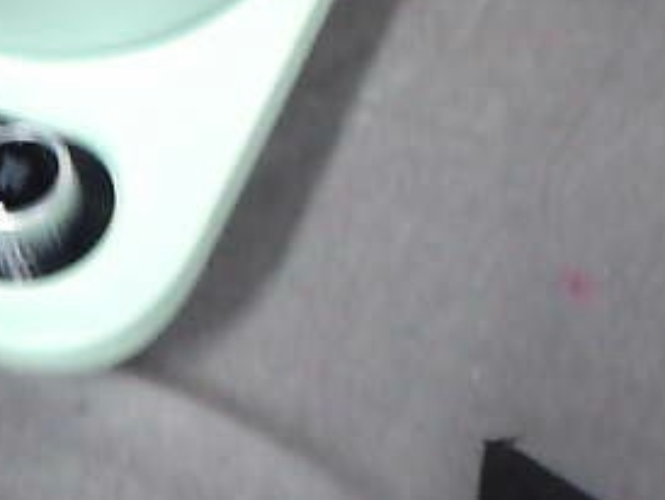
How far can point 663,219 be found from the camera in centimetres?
38.0

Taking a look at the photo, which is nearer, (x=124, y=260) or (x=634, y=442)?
(x=124, y=260)

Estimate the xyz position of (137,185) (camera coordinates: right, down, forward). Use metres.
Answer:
(-0.057, -0.019, 0.314)

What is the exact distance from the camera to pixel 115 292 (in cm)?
29.8

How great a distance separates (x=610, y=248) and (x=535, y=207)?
27 millimetres

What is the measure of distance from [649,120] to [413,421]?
13.9cm

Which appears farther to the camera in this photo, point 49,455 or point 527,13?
point 527,13

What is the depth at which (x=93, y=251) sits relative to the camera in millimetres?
303

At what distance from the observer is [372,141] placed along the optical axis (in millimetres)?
390

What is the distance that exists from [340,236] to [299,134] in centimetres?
4.3

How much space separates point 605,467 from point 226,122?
151mm

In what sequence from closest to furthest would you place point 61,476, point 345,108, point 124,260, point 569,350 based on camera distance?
point 124,260
point 61,476
point 569,350
point 345,108

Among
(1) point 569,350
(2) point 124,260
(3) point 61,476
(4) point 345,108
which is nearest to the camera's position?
(2) point 124,260

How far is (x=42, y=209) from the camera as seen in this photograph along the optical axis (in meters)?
0.288

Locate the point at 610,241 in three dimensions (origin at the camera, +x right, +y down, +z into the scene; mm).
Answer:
(90, -3, 375)

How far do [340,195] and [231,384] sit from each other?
78mm

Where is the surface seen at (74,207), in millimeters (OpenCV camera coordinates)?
(-72, -12, 298)

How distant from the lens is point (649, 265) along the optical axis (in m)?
0.372

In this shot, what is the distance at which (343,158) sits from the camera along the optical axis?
0.386 metres

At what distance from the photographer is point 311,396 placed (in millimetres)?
346

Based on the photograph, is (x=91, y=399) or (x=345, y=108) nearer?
(x=91, y=399)

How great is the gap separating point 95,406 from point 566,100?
19.6 centimetres

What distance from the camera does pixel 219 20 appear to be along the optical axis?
0.343 metres
